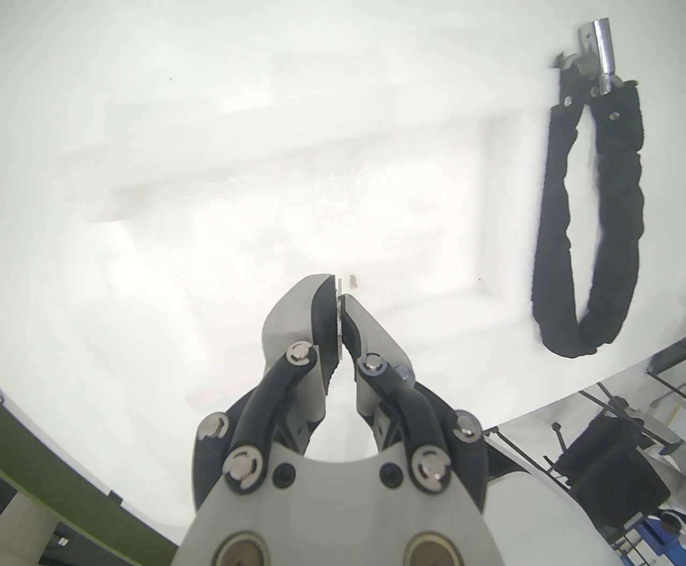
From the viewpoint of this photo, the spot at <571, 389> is 32 centimeters away.
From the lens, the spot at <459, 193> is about 17 centimeters away.
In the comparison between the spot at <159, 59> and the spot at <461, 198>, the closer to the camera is the spot at <159, 59>.
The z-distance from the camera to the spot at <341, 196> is 16 centimeters.
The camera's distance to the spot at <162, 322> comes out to 17 centimeters.
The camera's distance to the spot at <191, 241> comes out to 16 centimeters.
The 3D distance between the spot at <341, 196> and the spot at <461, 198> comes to 9 centimeters.
